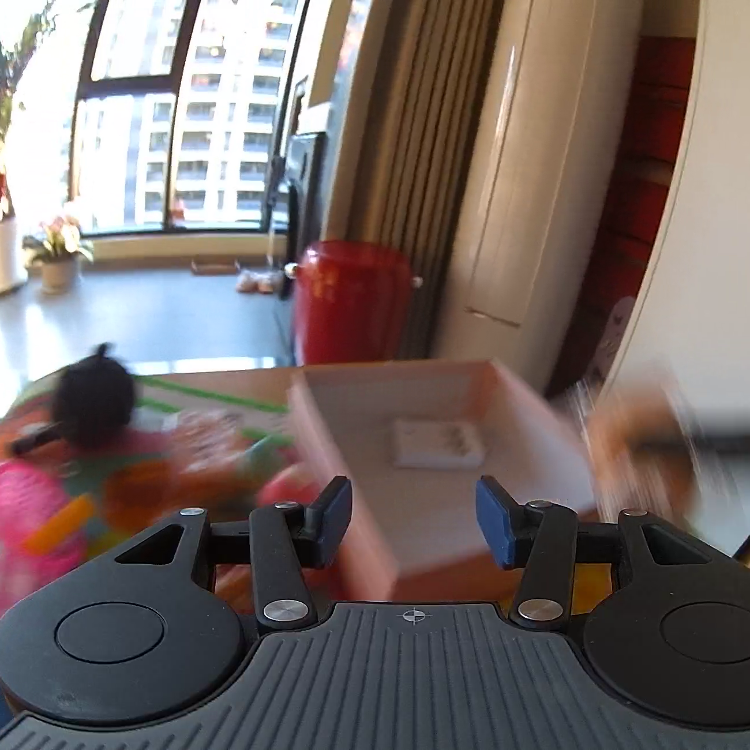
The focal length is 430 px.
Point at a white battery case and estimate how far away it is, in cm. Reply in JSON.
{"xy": [439, 442], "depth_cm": 36.2}
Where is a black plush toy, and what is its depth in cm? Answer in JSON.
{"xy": [94, 400], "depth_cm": 26.3}
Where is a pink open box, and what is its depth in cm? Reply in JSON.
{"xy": [533, 409], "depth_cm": 36.5}
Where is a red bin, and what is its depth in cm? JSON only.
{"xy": [350, 300], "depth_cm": 86.9}
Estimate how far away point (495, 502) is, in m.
0.11
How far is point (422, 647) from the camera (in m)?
0.05
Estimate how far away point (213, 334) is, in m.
1.69
